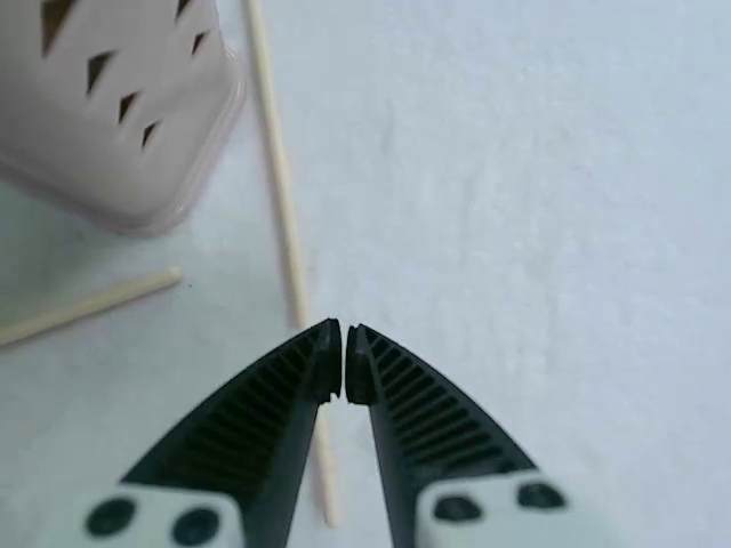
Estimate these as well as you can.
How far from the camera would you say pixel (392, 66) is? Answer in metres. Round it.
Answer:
0.19
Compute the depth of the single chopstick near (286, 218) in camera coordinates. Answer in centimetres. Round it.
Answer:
18
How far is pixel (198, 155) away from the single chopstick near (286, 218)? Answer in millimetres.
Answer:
35
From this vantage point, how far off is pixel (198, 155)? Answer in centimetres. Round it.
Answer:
17
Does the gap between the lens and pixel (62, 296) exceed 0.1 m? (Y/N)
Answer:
Y
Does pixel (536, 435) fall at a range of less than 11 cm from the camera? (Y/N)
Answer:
N
